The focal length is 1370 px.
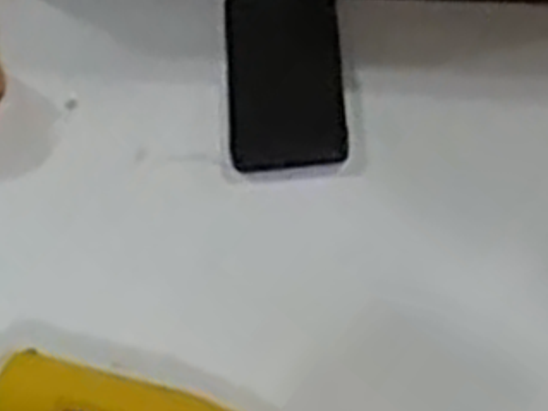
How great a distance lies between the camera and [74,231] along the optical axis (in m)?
0.901

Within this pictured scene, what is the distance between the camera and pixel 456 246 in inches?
34.04

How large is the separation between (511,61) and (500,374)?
219 mm

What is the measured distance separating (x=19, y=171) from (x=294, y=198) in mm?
191

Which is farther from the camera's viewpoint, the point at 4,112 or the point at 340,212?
the point at 4,112

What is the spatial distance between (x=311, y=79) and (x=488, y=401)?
26.0 centimetres

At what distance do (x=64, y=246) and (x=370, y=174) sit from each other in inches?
7.86

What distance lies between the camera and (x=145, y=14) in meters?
1.045

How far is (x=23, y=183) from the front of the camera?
93.3 centimetres

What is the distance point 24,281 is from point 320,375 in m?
0.196

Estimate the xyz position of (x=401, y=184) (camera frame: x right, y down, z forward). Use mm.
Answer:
(82, -14, 890)

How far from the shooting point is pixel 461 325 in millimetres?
844

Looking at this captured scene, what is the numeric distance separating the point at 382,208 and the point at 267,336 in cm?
11.1

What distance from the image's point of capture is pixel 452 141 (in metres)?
0.899

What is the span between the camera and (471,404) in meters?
0.830

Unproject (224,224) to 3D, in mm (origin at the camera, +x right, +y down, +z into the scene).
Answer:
(-31, 12, 892)

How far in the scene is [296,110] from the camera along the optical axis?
0.931 metres

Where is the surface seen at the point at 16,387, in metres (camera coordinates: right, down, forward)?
(-0.136, 0.097, 0.752)

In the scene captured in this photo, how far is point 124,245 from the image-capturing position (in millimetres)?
889
